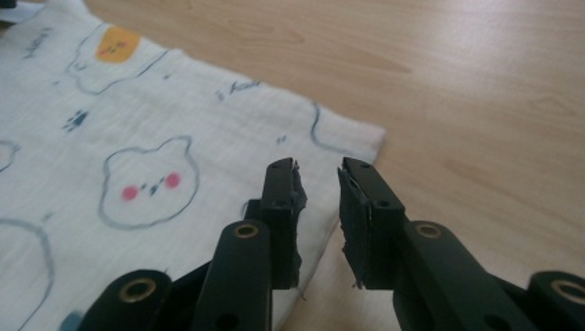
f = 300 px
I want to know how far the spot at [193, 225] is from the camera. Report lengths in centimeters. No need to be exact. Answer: About 14 centimeters.
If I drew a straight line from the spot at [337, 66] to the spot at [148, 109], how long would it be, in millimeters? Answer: Best guess: 120 millimeters.
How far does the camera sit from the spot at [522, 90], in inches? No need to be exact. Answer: Estimated at 7 inches.
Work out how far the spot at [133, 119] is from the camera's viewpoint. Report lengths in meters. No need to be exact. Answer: Approximately 0.18 meters.
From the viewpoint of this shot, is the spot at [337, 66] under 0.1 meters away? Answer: No
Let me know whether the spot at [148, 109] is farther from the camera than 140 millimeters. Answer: Yes
